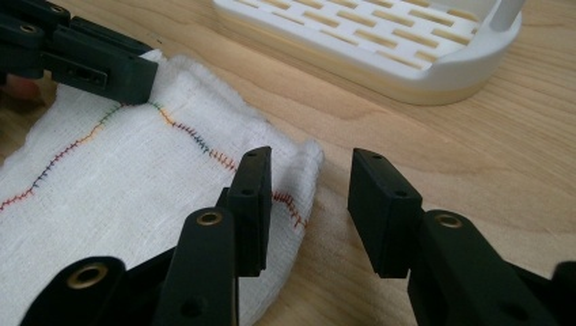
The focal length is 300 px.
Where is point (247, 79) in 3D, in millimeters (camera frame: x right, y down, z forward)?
(-21, -44, 155)

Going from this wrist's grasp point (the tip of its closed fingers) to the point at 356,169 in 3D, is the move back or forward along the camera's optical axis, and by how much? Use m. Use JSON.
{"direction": "back", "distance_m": 0.023}

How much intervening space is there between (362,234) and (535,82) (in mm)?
118

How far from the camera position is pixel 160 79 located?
14.9 centimetres

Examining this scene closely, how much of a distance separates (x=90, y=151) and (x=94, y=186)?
20mm

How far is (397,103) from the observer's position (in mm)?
136

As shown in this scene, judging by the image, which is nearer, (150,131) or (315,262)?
(315,262)

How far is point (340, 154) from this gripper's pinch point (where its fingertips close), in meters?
0.022

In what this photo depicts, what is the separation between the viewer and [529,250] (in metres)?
0.099

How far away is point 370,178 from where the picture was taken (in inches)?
3.11

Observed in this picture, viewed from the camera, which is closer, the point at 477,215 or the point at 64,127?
the point at 477,215

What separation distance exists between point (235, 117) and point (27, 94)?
0.126 metres

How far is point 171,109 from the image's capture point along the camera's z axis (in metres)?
0.142

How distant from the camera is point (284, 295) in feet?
0.331

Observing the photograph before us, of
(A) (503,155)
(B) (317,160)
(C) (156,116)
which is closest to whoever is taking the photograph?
(B) (317,160)

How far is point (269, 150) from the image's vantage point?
0.093m

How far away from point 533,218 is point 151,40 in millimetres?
212

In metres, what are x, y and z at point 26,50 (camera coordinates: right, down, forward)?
(-0.102, -0.044, 0.114)

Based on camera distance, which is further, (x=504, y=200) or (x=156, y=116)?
(x=156, y=116)

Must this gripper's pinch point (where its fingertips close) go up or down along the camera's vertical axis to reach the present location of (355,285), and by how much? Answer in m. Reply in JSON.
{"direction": "down", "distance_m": 0.035}

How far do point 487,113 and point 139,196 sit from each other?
5.91 inches

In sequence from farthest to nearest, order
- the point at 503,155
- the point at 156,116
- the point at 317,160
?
the point at 156,116 > the point at 503,155 > the point at 317,160

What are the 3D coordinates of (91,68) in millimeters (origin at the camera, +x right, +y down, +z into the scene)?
(-84, -40, 126)

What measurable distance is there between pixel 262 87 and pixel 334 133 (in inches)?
1.83

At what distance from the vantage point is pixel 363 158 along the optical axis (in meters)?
0.087

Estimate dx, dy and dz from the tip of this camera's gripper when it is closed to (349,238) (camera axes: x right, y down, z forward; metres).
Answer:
(0.014, 0.021, -0.005)

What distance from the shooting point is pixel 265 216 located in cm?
7.5
